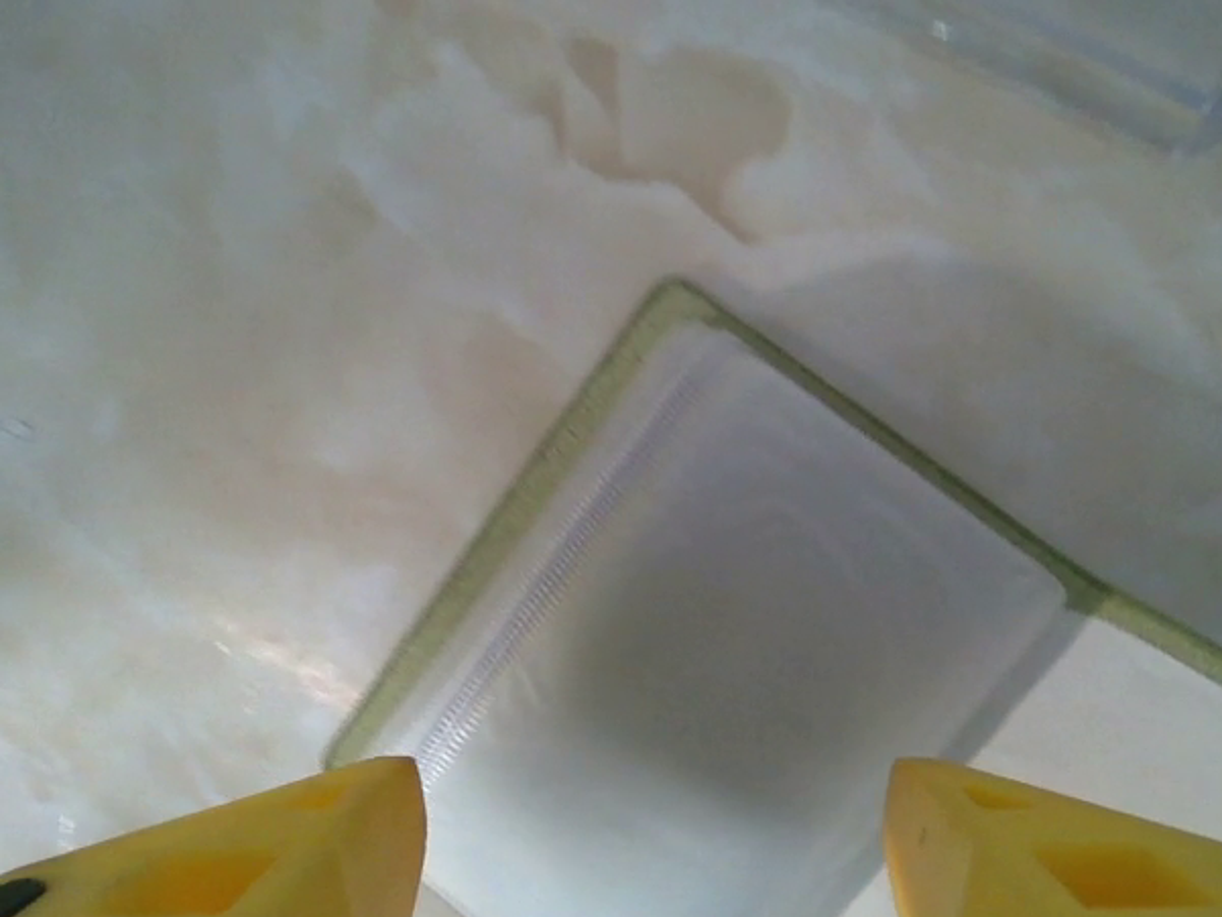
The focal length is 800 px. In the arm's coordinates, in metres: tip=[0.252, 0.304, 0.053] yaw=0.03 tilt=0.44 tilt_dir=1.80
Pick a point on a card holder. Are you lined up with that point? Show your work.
Card holder: pixel (753, 671)
Where the gripper would land: (677, 696)
Gap right in the image: about 0.013 m
Gap up in the image: about 0.005 m
Image right, in the arm's axes = (cos(yaw), sin(yaw)) = (cos(0.03), sin(0.03)) = (1.000, 0.030)
Image up, in the arm's axes = (-sin(yaw), cos(yaw)) = (-0.030, 1.000)
Move = gap right * image right + gap up * image up = 0.013 * (1.000, 0.030) + 0.005 * (-0.030, 1.000) = (0.013, 0.005) m
Target = tip + move = (0.252, 0.304) + (0.013, 0.005) = (0.265, 0.309) m
Length of the move = sqrt(0.013^2 + 0.005^2) = 0.014 m
Lined up (within 0.02 m)? 0.014 < 0.02, so yes
